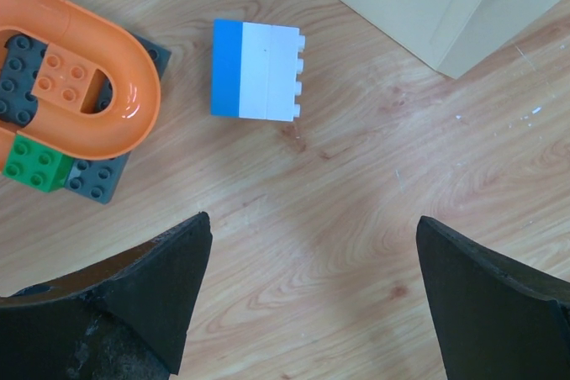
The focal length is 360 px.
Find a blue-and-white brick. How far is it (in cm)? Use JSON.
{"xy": [256, 71], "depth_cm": 25.0}
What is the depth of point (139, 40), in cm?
26.0
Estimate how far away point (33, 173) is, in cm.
24.7
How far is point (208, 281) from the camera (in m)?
0.309
